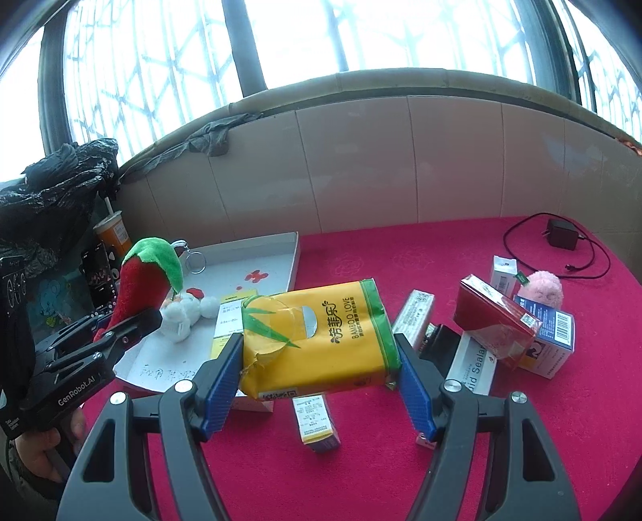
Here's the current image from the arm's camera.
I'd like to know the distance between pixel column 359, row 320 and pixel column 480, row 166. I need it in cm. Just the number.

45.7

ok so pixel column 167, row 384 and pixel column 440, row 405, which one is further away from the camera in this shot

pixel column 167, row 384

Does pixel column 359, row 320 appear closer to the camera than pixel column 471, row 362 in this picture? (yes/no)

Yes.

